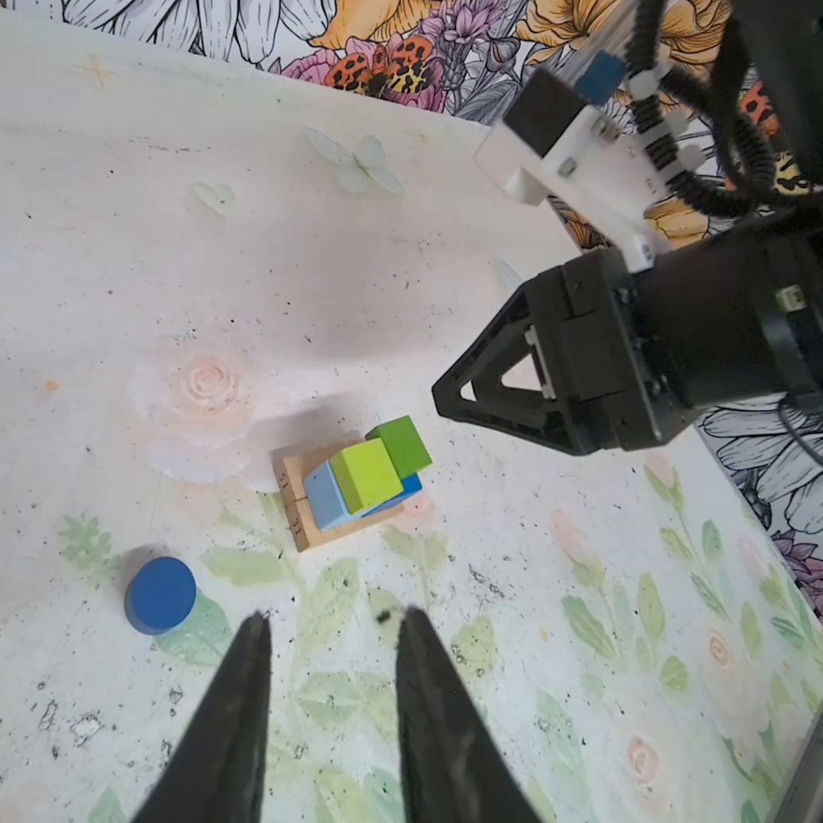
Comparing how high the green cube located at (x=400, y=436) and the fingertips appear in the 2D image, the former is higher.
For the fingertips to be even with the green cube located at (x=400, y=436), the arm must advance 0.19m.
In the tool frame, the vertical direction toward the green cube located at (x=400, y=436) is down.
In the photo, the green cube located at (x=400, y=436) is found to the right of the gripper.
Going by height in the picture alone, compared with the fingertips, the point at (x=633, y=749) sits lower.
